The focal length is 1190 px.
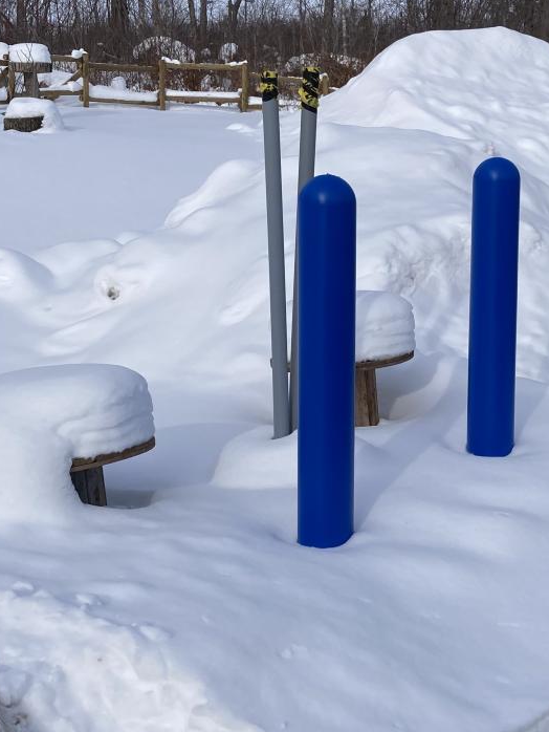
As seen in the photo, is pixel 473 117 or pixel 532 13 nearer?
pixel 473 117

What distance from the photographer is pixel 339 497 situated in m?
3.59

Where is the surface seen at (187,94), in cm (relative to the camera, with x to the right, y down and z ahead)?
(-153, -476, 2083)

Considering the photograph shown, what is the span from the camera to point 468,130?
14513 millimetres

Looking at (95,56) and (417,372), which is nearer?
(417,372)

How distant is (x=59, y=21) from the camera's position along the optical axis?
101 ft

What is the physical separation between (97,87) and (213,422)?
20011 mm

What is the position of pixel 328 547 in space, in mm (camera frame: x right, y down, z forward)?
(165, 549, 3605)

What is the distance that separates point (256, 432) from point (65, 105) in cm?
1693

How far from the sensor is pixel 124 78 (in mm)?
26390

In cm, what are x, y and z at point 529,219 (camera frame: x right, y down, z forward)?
(167, -96, 767)

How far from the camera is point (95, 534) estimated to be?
11.2 feet

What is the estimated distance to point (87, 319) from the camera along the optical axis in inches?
295

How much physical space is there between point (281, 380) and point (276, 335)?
173 mm

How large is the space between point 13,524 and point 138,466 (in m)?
1.34

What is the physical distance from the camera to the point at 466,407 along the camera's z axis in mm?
5088

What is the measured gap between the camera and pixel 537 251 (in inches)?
298

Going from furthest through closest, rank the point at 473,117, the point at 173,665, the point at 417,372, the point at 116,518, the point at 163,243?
1. the point at 473,117
2. the point at 163,243
3. the point at 417,372
4. the point at 116,518
5. the point at 173,665

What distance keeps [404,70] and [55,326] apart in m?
9.21

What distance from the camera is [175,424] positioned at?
530cm

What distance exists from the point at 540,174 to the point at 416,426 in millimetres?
9427

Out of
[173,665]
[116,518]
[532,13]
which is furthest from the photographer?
[532,13]

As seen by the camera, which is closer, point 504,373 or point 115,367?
point 115,367
